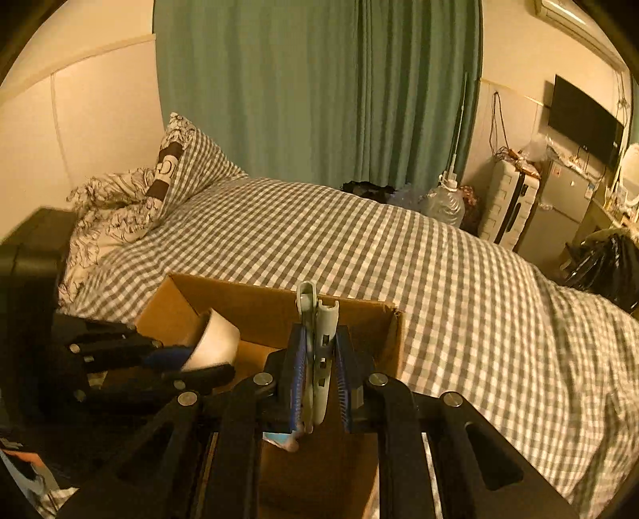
Measured in 3D, the distance from the point at x=149, y=94 to the point at x=188, y=266 is 57 centimeters.
The front-to-back separation from the point at x=312, y=389 back to the point at x=470, y=156 is 135 centimeters.
The camera is separated from the point at x=167, y=143 by 40 centimeters.
With the point at x=188, y=266 set to zero depth, the point at x=149, y=94 sits at 9 centimeters.
The distance from the point at x=470, y=156 to the point at x=312, y=389 is 199 centimeters.
The range from the camera to the point at x=379, y=252 is 36 centimeters.
Seen from the camera, the point at x=270, y=263 lies at a depth of 36 centimeters.
